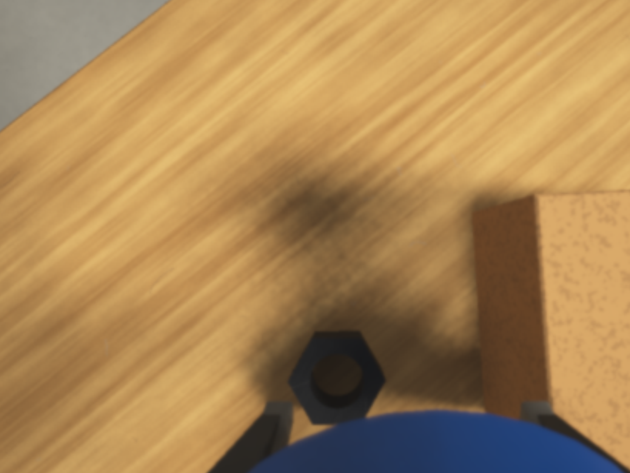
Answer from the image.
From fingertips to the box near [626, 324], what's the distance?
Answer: ~6.5 cm
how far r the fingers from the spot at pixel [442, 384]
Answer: ~7.2 cm
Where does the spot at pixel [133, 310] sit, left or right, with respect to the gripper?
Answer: left
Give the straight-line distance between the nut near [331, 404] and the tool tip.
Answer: ~6.1 cm
